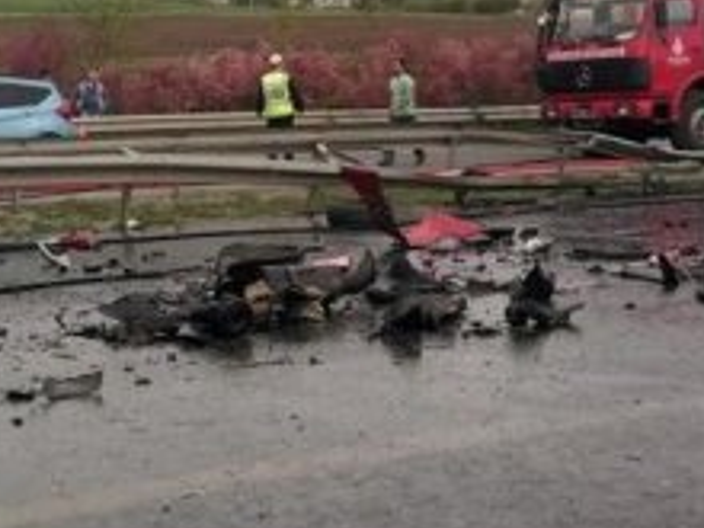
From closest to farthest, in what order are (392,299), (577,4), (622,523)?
(622,523)
(392,299)
(577,4)

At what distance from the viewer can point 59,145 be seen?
50.6ft

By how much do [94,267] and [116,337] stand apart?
2.78m

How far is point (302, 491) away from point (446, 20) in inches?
1905

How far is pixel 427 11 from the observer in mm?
56585

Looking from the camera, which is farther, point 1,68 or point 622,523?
point 1,68

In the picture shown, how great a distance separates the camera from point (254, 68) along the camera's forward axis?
36.6 m

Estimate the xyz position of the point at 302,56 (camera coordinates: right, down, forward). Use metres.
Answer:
(-1.20, -5.01, 38.55)

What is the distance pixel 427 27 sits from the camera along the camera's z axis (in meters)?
48.0

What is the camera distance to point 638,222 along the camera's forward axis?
1446 centimetres

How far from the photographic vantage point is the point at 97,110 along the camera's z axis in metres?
28.8

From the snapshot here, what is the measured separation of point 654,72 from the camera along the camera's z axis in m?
25.6

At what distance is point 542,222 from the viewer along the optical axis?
14355 mm

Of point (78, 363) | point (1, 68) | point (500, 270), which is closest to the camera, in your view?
point (78, 363)

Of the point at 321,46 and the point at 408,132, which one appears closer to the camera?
the point at 408,132

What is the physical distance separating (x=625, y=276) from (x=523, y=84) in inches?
1136

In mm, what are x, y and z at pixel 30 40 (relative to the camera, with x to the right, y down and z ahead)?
(-8078, -5625, 39854)

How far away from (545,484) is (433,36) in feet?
124

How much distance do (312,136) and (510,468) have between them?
10.3m

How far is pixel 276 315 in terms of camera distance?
9.02m

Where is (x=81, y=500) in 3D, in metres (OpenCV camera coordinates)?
(-0.92, 0.80, 5.45)

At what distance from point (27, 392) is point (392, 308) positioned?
250 cm

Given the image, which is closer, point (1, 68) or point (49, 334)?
point (49, 334)
